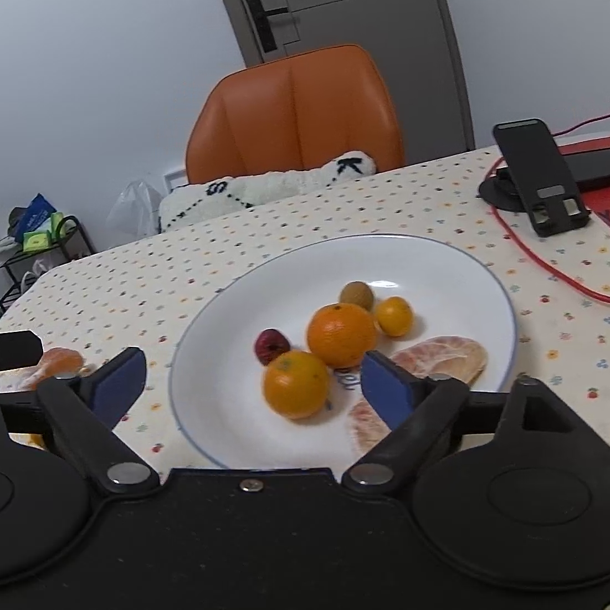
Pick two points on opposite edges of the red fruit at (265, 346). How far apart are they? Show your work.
Actual size ≈ 2.2 cm
Edges: (255, 354), (283, 335)
Apparent size = sqrt((283 - 255)^2 + (354 - 335)^2) = 34 px
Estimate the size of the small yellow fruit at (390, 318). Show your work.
Actual size ≈ 2.3 cm
Edges: (378, 325), (411, 309)
Apparent size = sqrt((411 - 378)^2 + (325 - 309)^2) = 37 px
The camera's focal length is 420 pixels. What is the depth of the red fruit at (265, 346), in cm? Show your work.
Depth = focal length * actual size / apparent size = 420 * 2.2 / 34 = 27.2 cm
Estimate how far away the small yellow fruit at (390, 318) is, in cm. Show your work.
Depth = focal length * actual size / apparent size = 420 * 2.3 / 37 = 26.1 cm
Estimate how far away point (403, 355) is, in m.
0.21
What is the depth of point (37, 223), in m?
1.85
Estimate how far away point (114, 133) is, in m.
1.74
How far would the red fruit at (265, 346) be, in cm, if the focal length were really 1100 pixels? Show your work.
Depth = focal length * actual size / apparent size = 1100 * 2.2 / 34 = 71.2 cm
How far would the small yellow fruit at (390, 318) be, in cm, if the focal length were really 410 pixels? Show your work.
Depth = focal length * actual size / apparent size = 410 * 2.3 / 37 = 25.5 cm
